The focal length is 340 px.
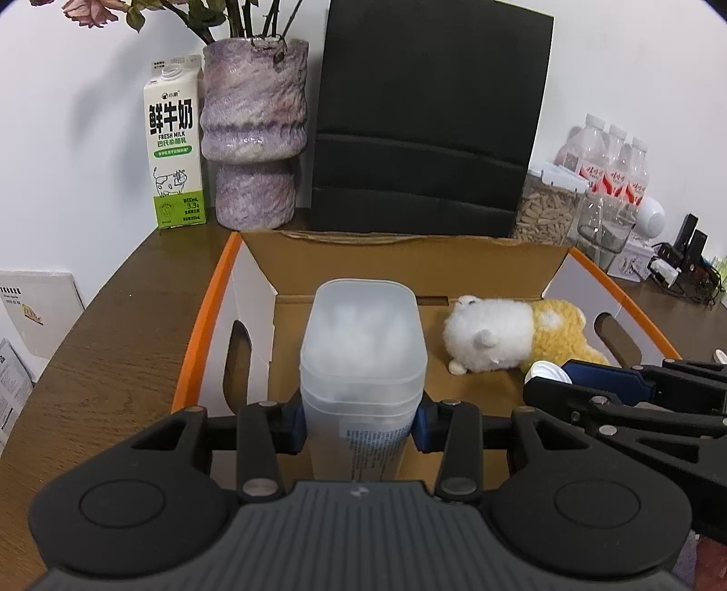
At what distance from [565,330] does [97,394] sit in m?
0.35

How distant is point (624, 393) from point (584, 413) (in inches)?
1.74

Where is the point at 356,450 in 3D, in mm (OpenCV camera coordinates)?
(-2, 51, 111)

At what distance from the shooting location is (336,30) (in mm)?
272

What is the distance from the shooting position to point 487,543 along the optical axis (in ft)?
0.14

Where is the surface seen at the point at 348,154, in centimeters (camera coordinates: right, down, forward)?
(-1.4, -16.8, 35.6)

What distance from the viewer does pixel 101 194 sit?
46.2 centimetres

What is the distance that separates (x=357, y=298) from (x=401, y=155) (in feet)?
0.94

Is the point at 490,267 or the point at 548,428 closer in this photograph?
the point at 548,428

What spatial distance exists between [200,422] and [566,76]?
60.3 cm

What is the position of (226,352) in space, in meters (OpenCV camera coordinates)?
(-0.077, 0.028, 0.183)

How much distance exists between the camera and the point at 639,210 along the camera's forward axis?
0.45 metres

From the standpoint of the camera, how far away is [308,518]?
0.05 meters

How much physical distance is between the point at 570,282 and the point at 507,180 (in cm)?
14.8

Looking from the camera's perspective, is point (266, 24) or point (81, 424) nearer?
point (81, 424)

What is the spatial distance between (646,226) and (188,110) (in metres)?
0.76

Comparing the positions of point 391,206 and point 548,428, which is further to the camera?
point 391,206

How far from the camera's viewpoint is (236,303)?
213 millimetres

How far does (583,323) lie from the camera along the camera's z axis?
0.740ft

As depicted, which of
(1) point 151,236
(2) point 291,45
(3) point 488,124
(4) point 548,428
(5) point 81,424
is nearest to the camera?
(4) point 548,428

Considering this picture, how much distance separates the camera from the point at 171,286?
0.31m

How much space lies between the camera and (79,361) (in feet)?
0.70

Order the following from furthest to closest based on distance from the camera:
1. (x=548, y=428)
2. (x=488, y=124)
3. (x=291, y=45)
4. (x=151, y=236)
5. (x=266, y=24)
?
(x=151, y=236), (x=488, y=124), (x=291, y=45), (x=266, y=24), (x=548, y=428)
